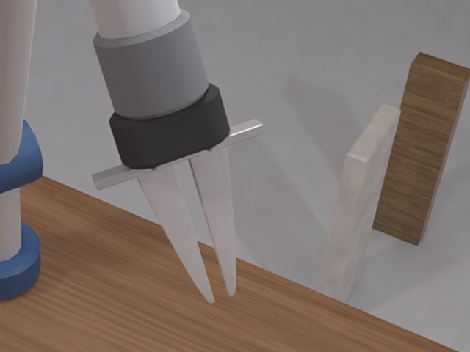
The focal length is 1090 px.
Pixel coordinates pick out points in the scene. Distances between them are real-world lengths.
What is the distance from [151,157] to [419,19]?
240.7cm

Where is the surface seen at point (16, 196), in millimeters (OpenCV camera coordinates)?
(-187, 17, 938)

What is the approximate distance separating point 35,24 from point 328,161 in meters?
0.84

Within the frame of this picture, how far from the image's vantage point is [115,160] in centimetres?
235.9

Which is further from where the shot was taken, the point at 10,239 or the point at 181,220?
the point at 10,239

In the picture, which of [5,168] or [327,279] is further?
[327,279]

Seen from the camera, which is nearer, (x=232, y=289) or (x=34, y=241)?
(x=232, y=289)

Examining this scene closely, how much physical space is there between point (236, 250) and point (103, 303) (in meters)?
1.20

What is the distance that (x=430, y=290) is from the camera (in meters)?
2.16

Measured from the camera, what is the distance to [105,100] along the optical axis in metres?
2.52

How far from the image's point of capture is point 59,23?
274.2 cm

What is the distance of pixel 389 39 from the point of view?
2.84m

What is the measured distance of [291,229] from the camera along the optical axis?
2.25m

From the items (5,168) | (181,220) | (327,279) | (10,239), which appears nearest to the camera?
(181,220)

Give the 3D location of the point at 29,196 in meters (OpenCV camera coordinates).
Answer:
(-0.205, 0.020, 1.089)

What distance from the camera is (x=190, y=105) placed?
2.029 ft

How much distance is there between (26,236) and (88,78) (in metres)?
1.61

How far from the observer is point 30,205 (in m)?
1.08

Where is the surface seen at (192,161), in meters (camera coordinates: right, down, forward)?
(-0.025, -0.008, 0.645)

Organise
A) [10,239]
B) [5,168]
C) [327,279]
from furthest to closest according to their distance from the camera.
1. [327,279]
2. [10,239]
3. [5,168]

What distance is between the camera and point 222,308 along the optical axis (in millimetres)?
1000

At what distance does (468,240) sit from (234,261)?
1.68 meters

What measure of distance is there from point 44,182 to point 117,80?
1.714 ft
